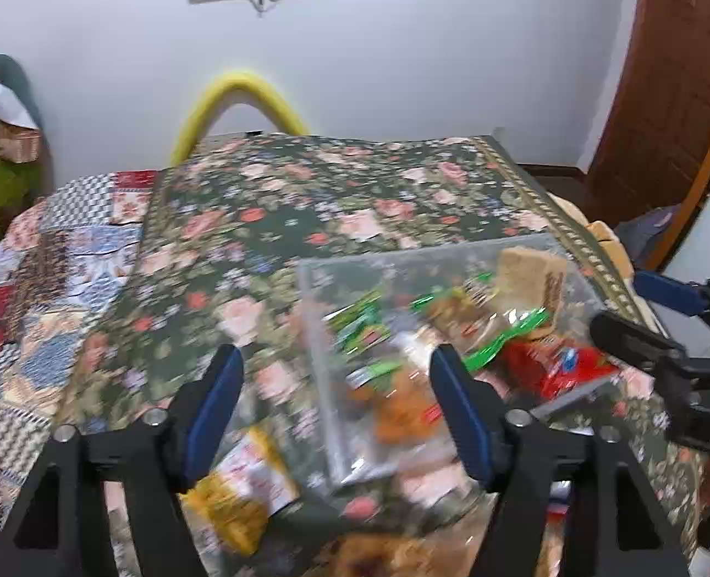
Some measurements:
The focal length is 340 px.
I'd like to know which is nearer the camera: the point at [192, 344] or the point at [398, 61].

The point at [192, 344]

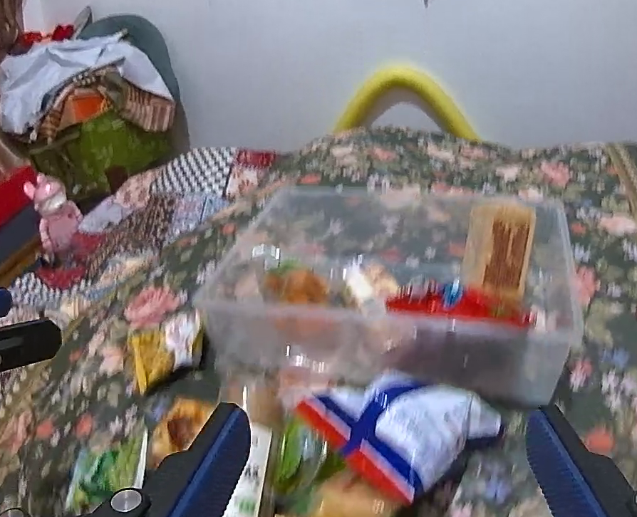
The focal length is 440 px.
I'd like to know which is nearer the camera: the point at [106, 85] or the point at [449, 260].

The point at [449, 260]

